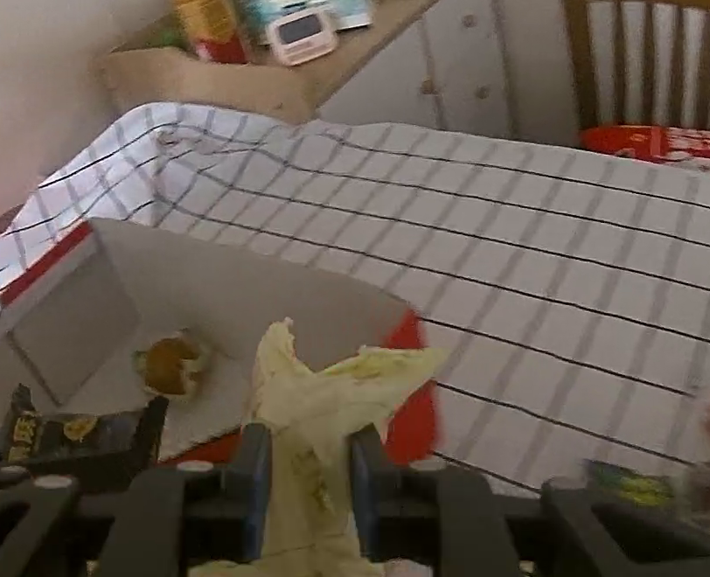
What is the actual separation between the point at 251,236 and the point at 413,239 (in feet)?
0.49

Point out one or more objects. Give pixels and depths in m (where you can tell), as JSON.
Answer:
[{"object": "green packet", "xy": [629, 482]}, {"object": "pale yellow packet", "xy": [315, 390], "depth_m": 0.144}]

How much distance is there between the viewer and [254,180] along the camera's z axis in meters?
0.64

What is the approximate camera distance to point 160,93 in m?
0.79

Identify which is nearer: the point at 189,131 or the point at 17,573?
the point at 17,573

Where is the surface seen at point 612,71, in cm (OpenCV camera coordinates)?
(46.3, -38.4, 105.3)

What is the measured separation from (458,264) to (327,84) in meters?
0.34

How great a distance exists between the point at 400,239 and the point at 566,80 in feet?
2.61

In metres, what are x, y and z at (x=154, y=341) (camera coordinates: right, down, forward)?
(-0.157, 0.042, 0.492)

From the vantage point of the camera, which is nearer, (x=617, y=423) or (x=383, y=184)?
(x=617, y=423)

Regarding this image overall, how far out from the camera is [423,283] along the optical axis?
482mm

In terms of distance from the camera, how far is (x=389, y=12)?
34.24 inches

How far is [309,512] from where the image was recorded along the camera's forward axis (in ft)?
0.43

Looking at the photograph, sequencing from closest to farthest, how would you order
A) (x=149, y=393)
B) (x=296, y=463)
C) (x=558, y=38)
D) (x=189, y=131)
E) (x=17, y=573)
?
1. (x=17, y=573)
2. (x=296, y=463)
3. (x=149, y=393)
4. (x=189, y=131)
5. (x=558, y=38)

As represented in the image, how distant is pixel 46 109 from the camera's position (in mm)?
776

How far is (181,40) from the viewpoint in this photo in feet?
2.52

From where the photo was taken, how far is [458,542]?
7.5 centimetres

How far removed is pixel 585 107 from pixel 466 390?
88.8 cm
